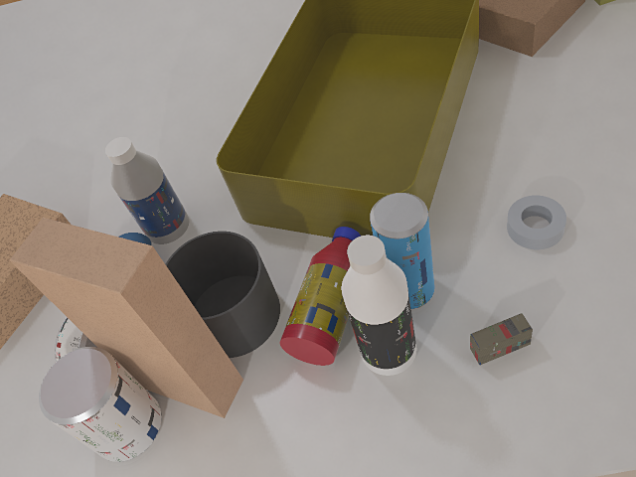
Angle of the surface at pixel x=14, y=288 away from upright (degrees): 0 degrees
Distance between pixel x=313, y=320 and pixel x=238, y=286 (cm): 14.1 cm
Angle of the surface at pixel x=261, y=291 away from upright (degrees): 0 degrees
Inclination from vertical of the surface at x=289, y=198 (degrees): 0 degrees
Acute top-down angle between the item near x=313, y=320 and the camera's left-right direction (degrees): 72 degrees
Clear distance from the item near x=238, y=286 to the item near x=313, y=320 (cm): 2.4 cm
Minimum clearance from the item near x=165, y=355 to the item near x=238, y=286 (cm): 1.3 cm
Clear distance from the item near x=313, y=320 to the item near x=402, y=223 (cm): 2.2 cm
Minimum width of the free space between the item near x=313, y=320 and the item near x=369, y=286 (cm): 1.5 cm
